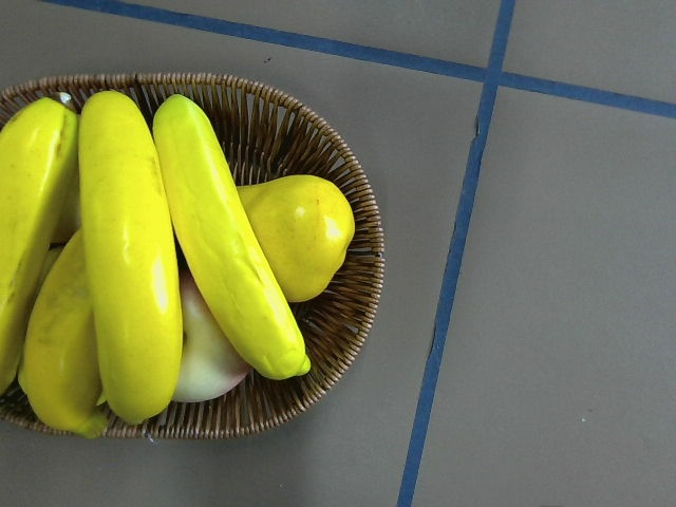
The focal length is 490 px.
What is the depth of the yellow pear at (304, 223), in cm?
29.0
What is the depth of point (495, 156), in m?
0.345
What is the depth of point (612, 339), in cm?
34.4
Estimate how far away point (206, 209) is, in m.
0.250
